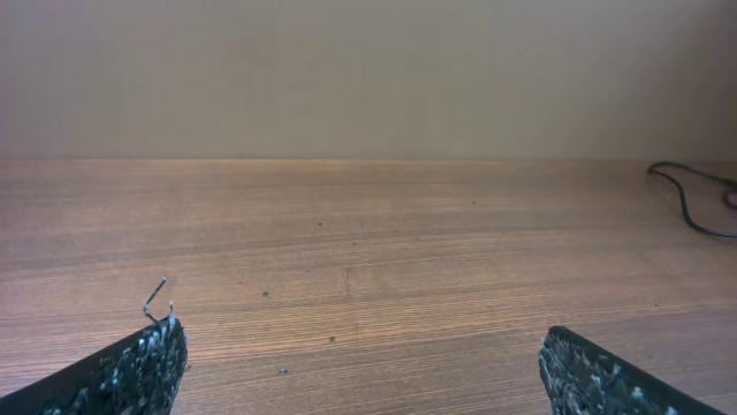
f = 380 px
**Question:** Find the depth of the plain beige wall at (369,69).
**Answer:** Approximately 22.6 inches.

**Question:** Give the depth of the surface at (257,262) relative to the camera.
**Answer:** Approximately 15.2 inches.

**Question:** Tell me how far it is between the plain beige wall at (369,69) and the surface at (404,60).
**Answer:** Approximately 2.3 inches.

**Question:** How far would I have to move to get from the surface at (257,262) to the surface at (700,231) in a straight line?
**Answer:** Approximately 24.3 inches.

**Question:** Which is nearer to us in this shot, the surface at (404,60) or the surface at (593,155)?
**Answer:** The surface at (404,60).

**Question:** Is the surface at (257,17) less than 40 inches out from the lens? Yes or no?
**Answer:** Yes.

